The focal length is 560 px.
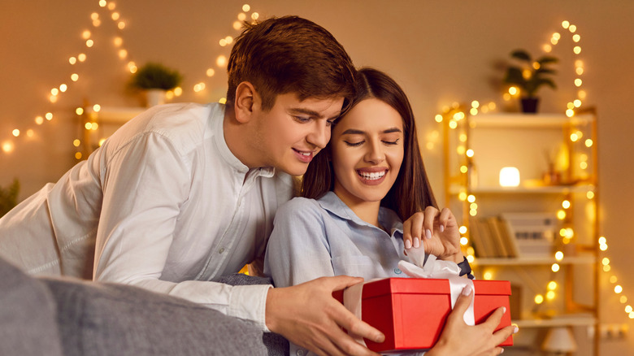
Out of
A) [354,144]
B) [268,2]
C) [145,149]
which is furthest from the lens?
[268,2]

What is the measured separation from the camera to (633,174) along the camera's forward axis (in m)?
3.84

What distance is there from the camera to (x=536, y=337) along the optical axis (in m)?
3.67

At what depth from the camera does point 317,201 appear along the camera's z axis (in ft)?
4.39

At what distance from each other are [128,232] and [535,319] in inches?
118

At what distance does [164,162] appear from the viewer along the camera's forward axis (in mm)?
1132

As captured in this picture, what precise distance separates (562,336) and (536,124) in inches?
53.9

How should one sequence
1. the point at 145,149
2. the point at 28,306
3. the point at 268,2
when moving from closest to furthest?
the point at 28,306, the point at 145,149, the point at 268,2

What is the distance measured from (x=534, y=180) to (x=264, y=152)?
9.76 feet

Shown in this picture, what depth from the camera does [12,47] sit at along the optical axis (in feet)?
10.8

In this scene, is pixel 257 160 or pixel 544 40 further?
pixel 544 40

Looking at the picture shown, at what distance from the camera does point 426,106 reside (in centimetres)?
371

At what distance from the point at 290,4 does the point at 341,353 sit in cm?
304

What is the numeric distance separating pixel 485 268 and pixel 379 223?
2395 millimetres

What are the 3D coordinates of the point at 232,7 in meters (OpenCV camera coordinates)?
(-0.53, -1.07, 3.53)

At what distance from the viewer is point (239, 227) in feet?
4.50

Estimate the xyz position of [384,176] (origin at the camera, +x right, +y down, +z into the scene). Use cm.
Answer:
(17, 0, 138)

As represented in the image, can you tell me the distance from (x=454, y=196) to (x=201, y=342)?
3365 mm

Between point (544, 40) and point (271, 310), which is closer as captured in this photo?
point (271, 310)

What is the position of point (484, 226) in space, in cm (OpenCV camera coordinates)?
(103, 30, 343)

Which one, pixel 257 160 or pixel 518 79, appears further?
pixel 518 79

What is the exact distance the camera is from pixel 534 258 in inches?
135

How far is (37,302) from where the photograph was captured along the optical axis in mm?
331
